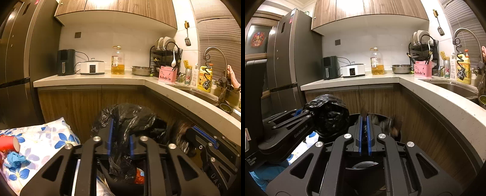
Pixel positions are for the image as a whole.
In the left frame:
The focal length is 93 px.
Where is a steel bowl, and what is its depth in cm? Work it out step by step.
Pixel: (141, 70)
Opposite edges: (131, 70), (151, 72)
Apparent size = sqrt((151 - 131)**2 + (72 - 70)**2) = 20 px
Actual size ~ 23.8 cm
Distance from the camera = focal length * actual size / apparent size = 93 * 23.8 / 20 = 110.7 cm
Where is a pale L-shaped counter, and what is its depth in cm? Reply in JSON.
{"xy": [90, 78], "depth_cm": 65.0}
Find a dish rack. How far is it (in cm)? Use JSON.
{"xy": [165, 52], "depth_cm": 86.7}
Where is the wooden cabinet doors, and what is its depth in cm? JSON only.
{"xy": [84, 102], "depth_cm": 71.0}
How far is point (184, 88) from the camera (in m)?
0.671
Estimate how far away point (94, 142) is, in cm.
7.4
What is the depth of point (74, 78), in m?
0.625
